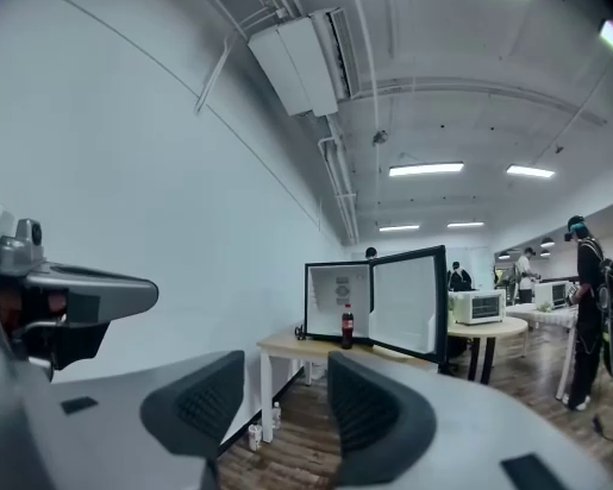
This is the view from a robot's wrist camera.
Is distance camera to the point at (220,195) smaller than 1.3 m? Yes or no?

yes

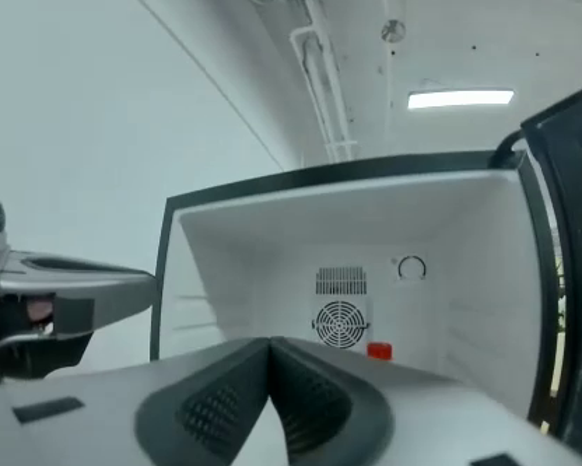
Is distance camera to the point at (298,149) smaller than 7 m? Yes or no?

yes

